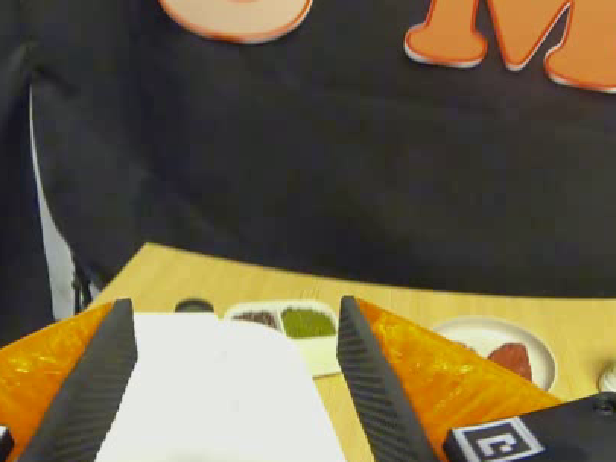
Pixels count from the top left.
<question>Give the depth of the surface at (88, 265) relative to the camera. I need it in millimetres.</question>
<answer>1198 millimetres, roughly.</answer>
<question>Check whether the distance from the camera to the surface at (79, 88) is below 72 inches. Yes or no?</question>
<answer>yes</answer>
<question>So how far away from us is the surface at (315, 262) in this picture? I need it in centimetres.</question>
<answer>About 91.5 centimetres from the camera.</answer>
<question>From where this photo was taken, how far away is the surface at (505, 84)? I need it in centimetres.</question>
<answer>That's 62.9 centimetres.</answer>
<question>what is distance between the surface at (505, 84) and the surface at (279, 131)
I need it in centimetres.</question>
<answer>That's roughly 37.0 centimetres.</answer>
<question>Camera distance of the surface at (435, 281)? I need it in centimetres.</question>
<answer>Somewhere near 86.2 centimetres.</answer>
